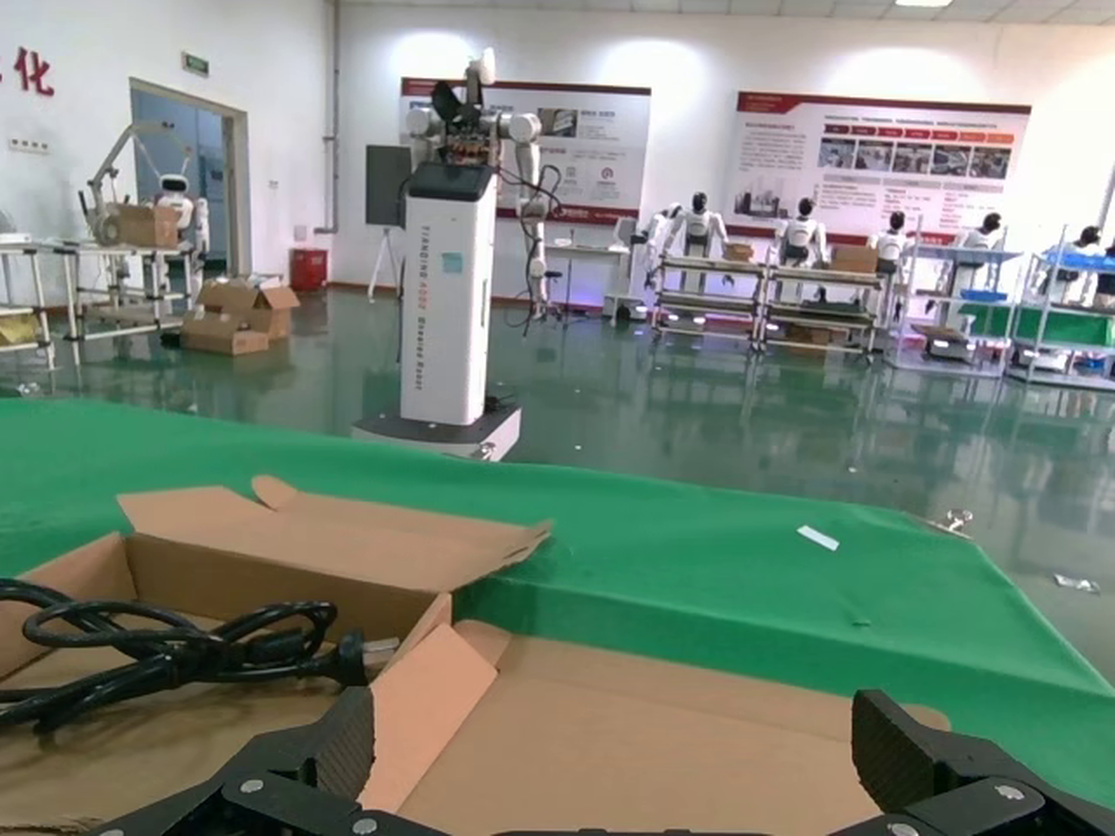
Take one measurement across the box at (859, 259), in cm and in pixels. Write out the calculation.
Physical size ≈ 35.5 cm
Edges: (832, 256), (877, 261)
Size in pixels = √((877 - 832)² + (261 - 256)²) = 45 px
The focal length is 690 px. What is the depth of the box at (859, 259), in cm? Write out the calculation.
Distance = focal length · physical size / size in pixels = 690 · 35.5 / 45 = 544.3 cm
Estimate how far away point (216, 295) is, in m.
4.871
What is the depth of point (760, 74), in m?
6.037
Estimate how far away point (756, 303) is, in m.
5.816
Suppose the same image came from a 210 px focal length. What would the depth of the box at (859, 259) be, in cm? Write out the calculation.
Distance = focal length · physical size / size in pixels = 210 · 35.5 / 45 = 165.7 cm
